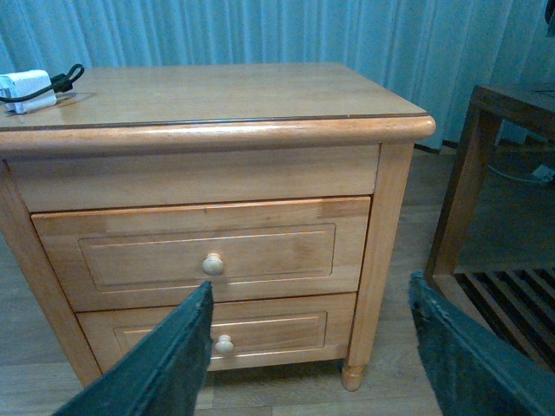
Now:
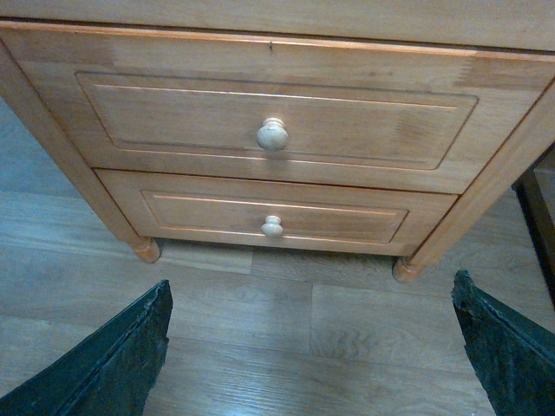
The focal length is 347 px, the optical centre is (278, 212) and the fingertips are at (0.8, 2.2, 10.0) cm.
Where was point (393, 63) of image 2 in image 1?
[277, 211]
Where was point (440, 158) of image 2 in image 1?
[330, 265]
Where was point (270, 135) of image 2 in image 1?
[210, 263]
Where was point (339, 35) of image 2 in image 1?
[243, 199]
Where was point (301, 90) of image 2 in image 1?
[227, 233]
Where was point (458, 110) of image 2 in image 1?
[326, 232]
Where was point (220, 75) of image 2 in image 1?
[176, 230]
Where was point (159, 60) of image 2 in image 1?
[136, 225]
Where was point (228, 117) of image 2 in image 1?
[182, 257]
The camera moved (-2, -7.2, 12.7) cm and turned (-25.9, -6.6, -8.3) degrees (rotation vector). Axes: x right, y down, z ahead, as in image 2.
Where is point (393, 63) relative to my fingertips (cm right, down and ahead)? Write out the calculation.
Match in image 1: (277, 211)
Lens distortion: small
With the camera's turn undone = (277, 211) rotated by (25.9, 6.6, 8.3) degrees = (333, 45)
Shift in x = 333 - 393 = -60 px
Pixels from centre = 333 - 278 = 55 px
Depth = (focal length · move right - pixels from centre · move ahead) / shift = (347 · (-2) - 55 · 12.7) / (-60) = (-694 - 698.5) / (-60) = -1392.5 / (-60) = 23.2 cm
Right of the camera = (x - centre x) · depth / focal length = (393 - 278) · 23.2 / 347 = 7.7 cm
Down from the camera = (y - centre y) · depth / focal length = (63 - 212) · 23.2 / 347 = -10.0 cm
From the fingertips = (right, down, depth) - fingertips = (7.7, -10.0, 23.2) - (0.8, 2.2, 10.0) = (6.9, -12.2, 13.2) cm
If I closed now, would that point be between the fingertips? no
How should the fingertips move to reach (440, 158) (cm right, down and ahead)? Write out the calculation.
Match in image 1: (330, 265)
Lens distortion: small
With the camera's turn undone = (330, 265) rotated by (25.9, 6.6, 8.3) degrees = (378, 115)
Shift in x = 378 - 440 = -62 px
Pixels from centre = 378 - 278 = 100 px
Depth = (focal length · move right - pixels from centre · move ahead) / shift = (347 · (-2) - 100 · 12.7) / (-62) = (-694 - 1270) / (-62) = -1964 / (-62) = 31.7 cm
Right of the camera ≈ 15.0 cm
Down from the camera ≈ -5.0 cm
From the fingertips = (right, down, depth) - fingertips = (15.0, -5.0, 31.7) - (0.8, 2.2, 10.0) = (14.2, -7.2, 21.7) cm
If I closed now, would that point be between the fingertips? no
